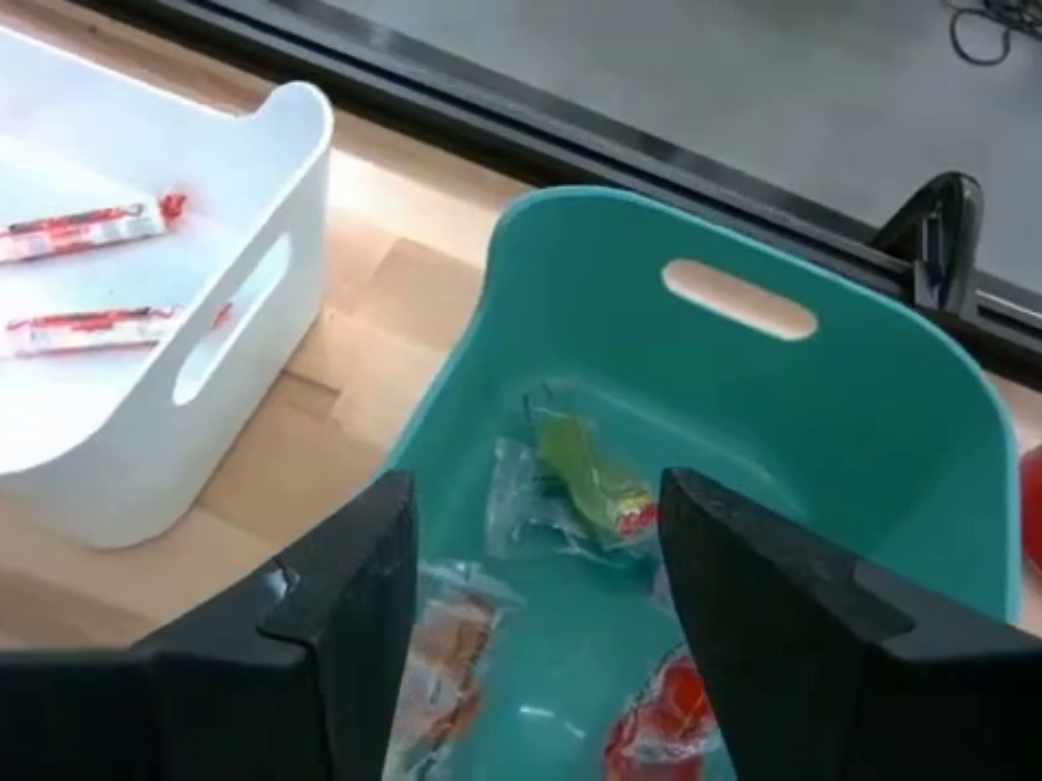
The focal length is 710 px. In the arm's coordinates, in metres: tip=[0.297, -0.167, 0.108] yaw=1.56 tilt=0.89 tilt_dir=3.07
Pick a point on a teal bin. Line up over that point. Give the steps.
Teal bin: at (754, 413)
Where the gripper would land: (499, 641)
Offset right in the picture: about 0.084 m
Offset up in the picture: about 0.072 m
Picture right, in the arm's axes = (cos(yaw), sin(yaw)) = (cos(1.56), sin(1.56)) = (0.011, 1.000)
Picture up, in the arm's axes = (-sin(yaw), cos(yaw)) = (-1.000, 0.011)
Move = offset right * picture right + offset up * picture up = 0.084 * (0.011, 1.000) + 0.072 * (-1.000, 0.011) = (-0.071, 0.085) m
New position = tip + move = (0.297, -0.167) + (-0.071, 0.085) = (0.226, -0.082) m
Length of the move = sqrt((-0.071)^2 + 0.085^2) = 0.111 m
Lined up before the move (within 0.02 m)? 0.111 >= 0.02, so no
